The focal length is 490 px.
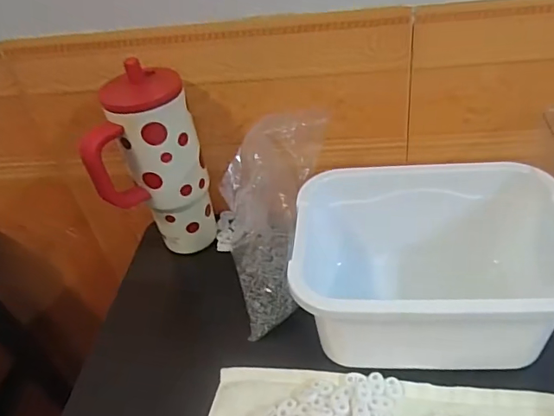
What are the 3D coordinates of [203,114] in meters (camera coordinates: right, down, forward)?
(-0.088, -0.112, 0.603)

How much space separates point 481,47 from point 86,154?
0.420 m

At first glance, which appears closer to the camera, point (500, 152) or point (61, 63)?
point (500, 152)

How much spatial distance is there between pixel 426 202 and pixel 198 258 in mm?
328

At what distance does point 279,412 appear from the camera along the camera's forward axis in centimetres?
43.7

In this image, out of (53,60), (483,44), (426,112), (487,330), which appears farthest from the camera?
(53,60)

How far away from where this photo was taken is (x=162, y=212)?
59.2 centimetres

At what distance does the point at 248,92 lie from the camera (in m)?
0.595

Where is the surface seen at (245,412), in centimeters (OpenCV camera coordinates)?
(-3.0, 19.3, 44.5)

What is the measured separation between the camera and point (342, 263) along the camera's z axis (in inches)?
22.13

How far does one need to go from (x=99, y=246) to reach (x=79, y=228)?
4.0 centimetres

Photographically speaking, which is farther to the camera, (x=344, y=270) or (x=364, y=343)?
(x=344, y=270)

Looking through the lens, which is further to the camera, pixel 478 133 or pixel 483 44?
pixel 478 133

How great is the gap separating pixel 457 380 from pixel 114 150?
0.426m

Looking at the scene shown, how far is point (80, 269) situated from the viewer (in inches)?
33.35

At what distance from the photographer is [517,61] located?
1.670 feet

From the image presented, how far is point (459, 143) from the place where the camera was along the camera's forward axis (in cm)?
58.5

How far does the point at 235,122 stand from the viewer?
1.997 feet

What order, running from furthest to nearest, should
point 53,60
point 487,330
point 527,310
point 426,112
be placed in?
point 53,60
point 426,112
point 487,330
point 527,310

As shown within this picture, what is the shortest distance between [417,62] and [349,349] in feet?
1.031

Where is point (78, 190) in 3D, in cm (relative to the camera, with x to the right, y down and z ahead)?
(-28.6, -2.3, 72.3)

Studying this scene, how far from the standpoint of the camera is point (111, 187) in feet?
1.744

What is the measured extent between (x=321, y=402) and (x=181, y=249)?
0.934 ft
